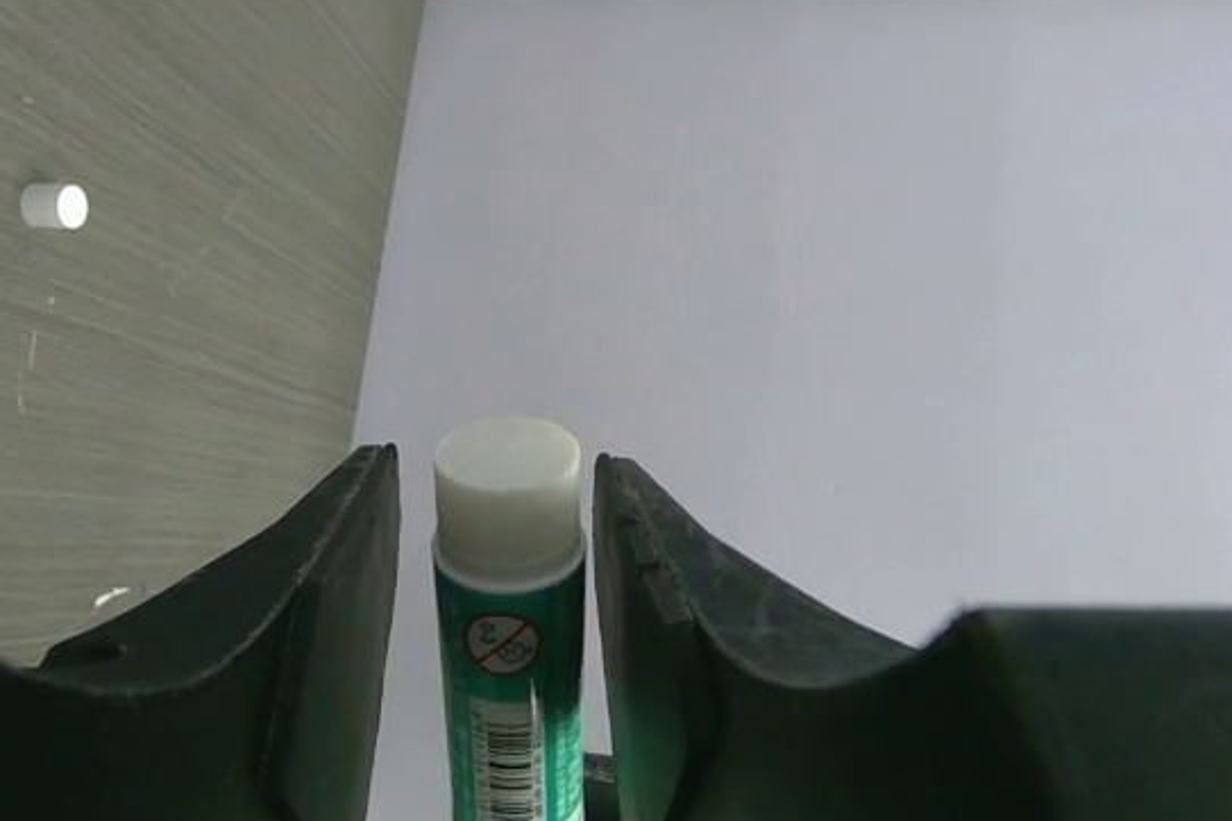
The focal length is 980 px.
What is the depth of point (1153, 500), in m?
0.70
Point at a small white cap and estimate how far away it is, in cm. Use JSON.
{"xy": [504, 459], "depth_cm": 12.0}
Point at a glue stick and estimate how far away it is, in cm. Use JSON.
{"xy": [511, 545], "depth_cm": 12.1}
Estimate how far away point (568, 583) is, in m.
0.13
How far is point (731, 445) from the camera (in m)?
0.77
